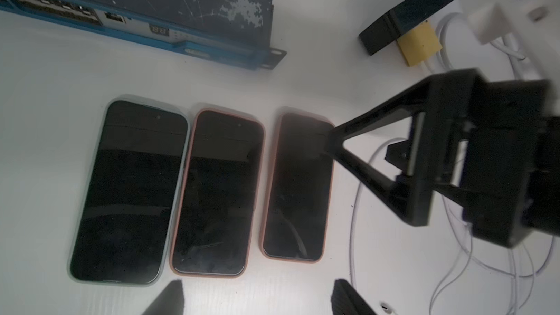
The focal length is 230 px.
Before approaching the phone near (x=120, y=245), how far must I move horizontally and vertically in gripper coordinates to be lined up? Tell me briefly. You'd move 0.12m to the left and 0.06m down.
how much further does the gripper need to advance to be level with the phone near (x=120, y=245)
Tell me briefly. Roughly 0.08m.
